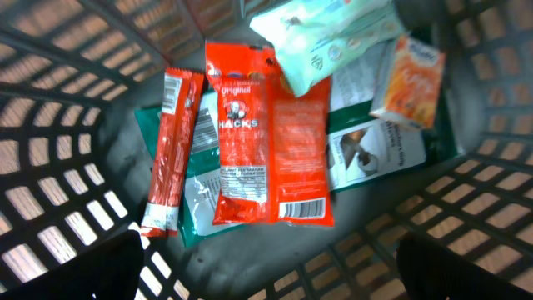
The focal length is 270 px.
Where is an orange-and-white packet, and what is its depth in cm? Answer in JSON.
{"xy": [184, 82], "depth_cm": 23.9}
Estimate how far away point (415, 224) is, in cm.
24.4
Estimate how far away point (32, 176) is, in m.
0.185
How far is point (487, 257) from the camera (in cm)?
18.8
